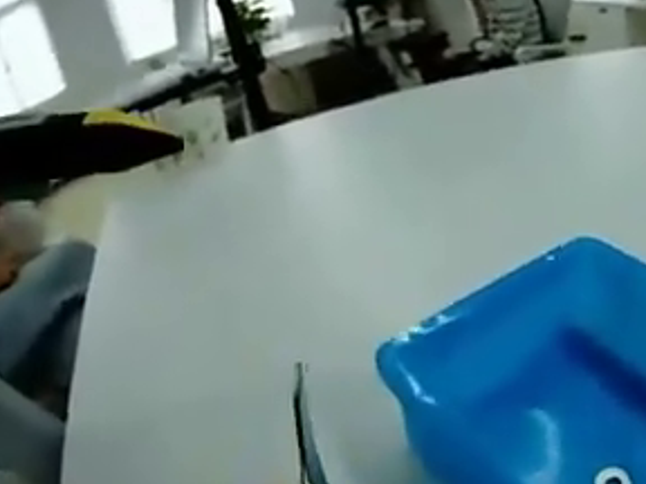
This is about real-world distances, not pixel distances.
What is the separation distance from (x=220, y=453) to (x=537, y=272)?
164 millimetres

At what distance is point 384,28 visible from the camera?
6.333 feet

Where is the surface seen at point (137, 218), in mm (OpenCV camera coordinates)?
(-207, -28, 502)

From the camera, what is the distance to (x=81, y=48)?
138.28 inches

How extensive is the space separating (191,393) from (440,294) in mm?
153

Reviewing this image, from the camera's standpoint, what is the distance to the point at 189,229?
439 millimetres

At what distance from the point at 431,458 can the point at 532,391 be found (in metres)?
0.06

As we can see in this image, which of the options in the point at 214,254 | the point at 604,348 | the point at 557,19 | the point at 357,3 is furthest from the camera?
the point at 557,19

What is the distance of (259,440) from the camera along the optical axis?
205mm

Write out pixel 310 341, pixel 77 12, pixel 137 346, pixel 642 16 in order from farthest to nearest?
pixel 77 12
pixel 642 16
pixel 137 346
pixel 310 341

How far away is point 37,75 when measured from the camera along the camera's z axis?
3455 millimetres

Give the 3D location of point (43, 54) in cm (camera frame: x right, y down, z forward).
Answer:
(-243.6, -168.8, 340.9)

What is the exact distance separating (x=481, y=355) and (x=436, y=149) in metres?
0.33

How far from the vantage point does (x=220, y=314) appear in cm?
30.1

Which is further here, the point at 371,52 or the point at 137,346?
the point at 371,52

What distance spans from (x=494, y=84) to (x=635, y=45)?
98.98 inches

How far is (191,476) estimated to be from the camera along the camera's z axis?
0.19 meters

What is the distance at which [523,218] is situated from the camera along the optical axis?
324mm

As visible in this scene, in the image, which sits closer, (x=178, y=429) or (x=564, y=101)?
(x=178, y=429)

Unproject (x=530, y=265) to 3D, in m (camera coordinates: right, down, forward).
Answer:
(0.089, 0.009, 0.189)

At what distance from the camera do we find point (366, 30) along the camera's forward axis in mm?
1999

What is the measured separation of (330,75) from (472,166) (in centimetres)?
231.6

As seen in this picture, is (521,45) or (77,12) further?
(77,12)
